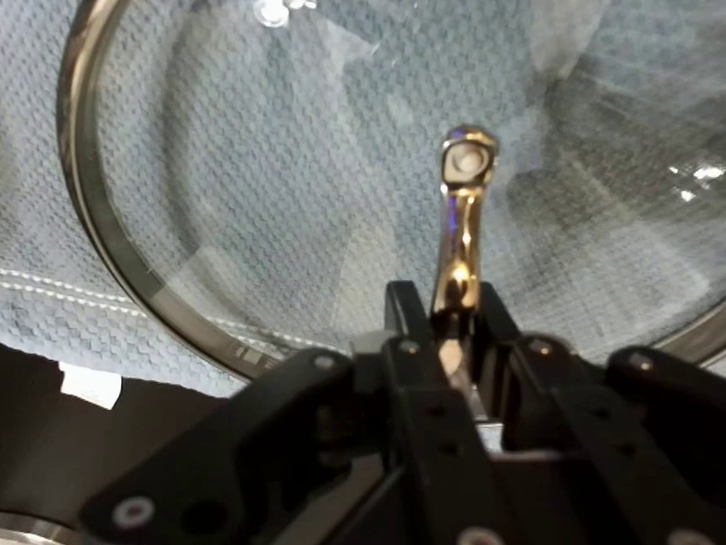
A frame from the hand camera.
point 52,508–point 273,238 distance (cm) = 37
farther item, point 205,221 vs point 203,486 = point 205,221
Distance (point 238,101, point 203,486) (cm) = 16
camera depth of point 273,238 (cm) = 26
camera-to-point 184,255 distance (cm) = 26
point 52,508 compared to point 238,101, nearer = point 238,101
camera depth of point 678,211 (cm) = 22
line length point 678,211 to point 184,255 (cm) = 20
